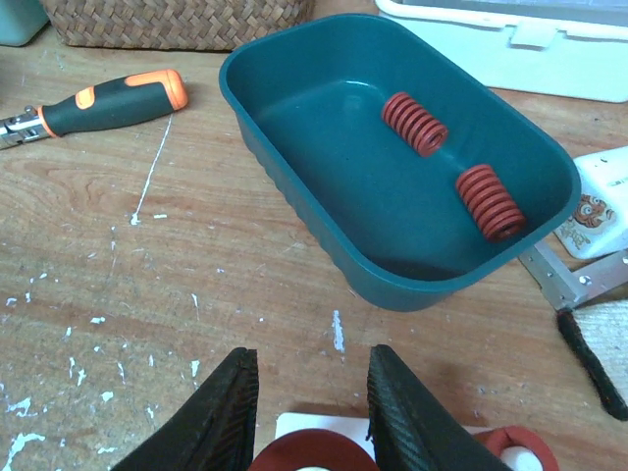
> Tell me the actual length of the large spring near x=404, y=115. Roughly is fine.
58mm
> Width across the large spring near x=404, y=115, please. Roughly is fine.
28mm
